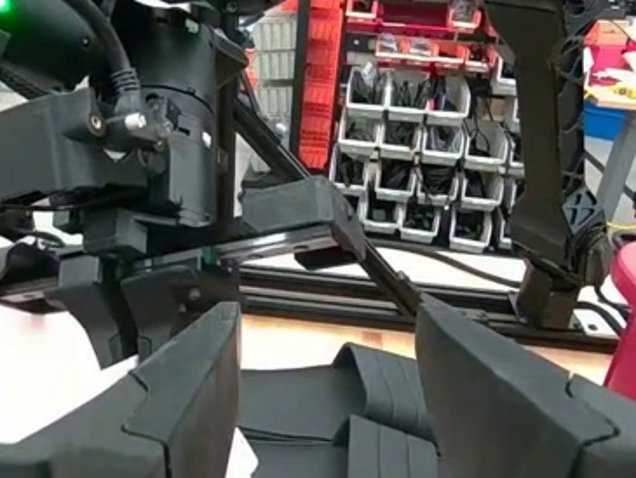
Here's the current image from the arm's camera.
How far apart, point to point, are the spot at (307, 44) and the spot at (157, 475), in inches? About 94.6 inches.
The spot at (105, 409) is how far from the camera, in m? I'd say 0.063 meters.
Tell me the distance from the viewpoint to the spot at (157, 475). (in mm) Looks like 55 millimeters.
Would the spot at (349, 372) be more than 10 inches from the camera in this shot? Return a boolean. true
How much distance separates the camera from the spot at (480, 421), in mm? Around 82 millimeters.
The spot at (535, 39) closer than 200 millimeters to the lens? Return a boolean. false
